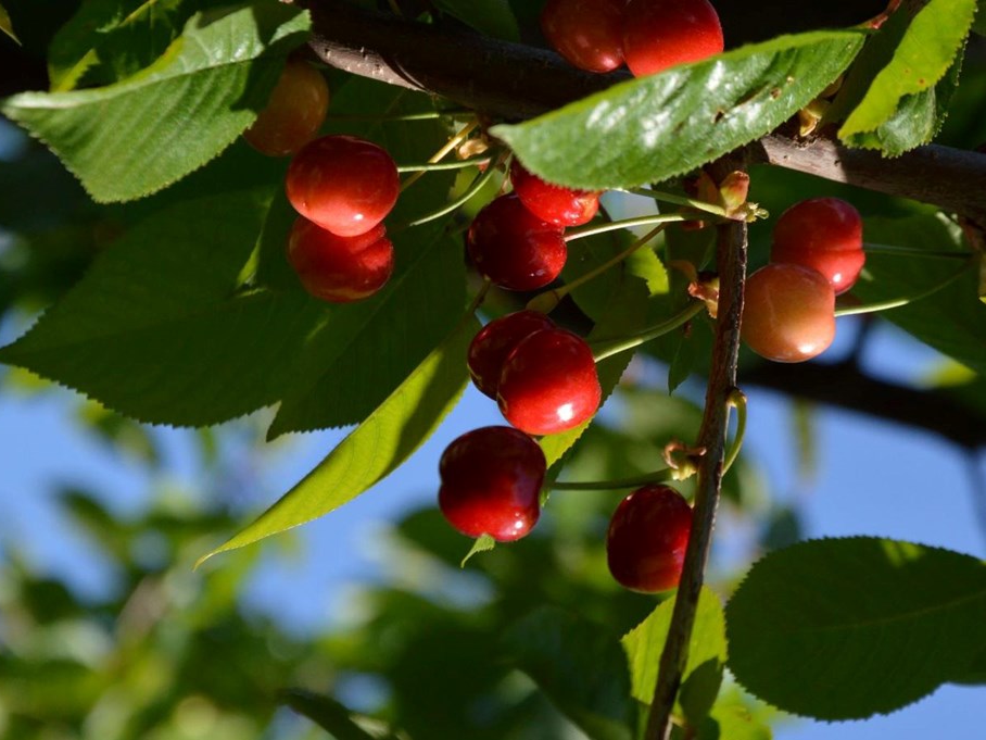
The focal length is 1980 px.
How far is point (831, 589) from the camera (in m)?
0.439
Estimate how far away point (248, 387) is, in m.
0.426
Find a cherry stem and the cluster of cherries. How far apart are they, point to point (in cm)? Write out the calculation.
Cherry stem: pixel (902, 300), depth ≈ 41.1 cm
Cluster of cherries: pixel (804, 280), depth ≈ 39.0 cm
Gap in the image plane ≈ 2.3 cm
Depth gap = 41.1 − 39.0 = 2.1 cm
Distance = √(gap in the image plane² + depth gap²) = √(2.3² + 2.1²) = 3.1 cm
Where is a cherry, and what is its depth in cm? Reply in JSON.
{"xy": [343, 184], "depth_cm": 37.3}
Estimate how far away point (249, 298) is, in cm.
42.1
